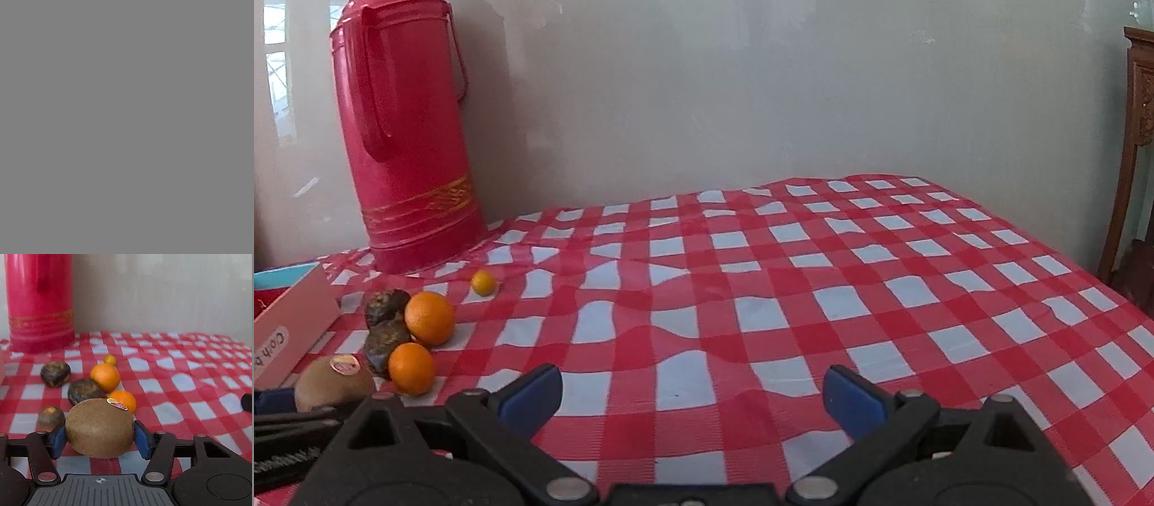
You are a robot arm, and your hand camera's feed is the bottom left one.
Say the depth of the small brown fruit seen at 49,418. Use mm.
about 169 millimeters

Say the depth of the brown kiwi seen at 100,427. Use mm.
about 121 millimeters

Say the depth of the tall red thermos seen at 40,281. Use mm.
about 264 millimeters

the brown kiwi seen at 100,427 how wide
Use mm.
about 49 millimeters

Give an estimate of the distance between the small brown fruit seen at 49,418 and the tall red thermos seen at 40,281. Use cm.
about 23 centimeters

